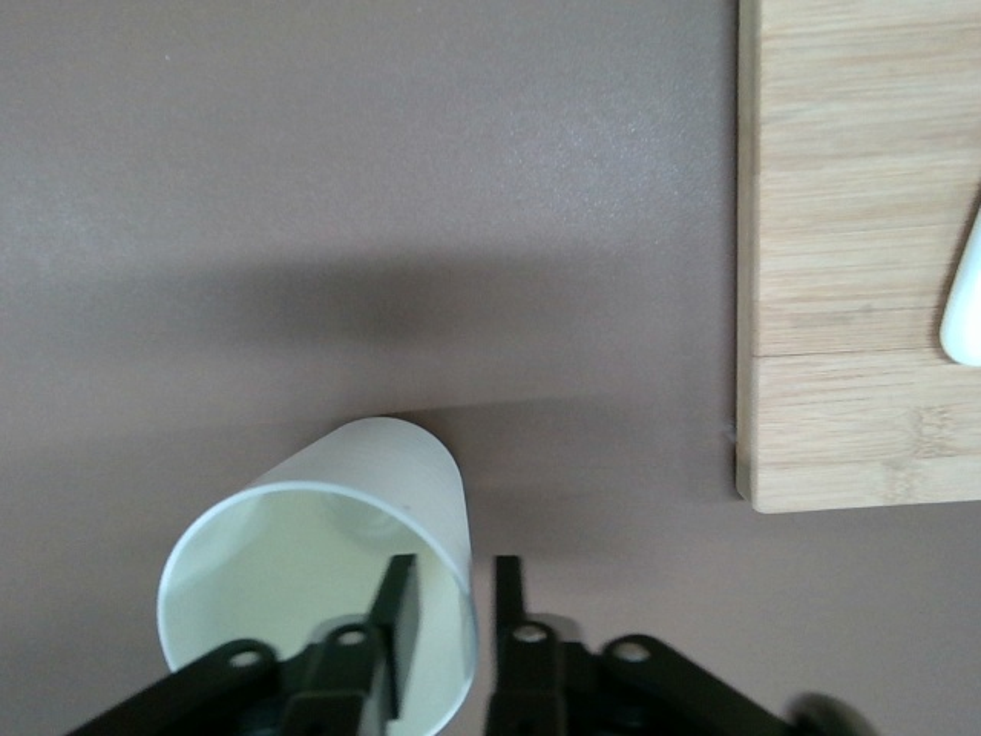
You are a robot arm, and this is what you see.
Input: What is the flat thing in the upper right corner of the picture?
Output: It is a light-coloured wooden board with a visible grain.
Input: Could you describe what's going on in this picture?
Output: A black gripper reaches in from the bottom edge over a plain greyish-brown surface, with one finger in front of an open white cup. At the right is a light wooden board with the rounded end of a white object resting on it.
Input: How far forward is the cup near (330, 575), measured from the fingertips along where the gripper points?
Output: 34 millimetres.
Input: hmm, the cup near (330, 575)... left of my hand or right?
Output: Left.
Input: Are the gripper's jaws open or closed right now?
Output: Open
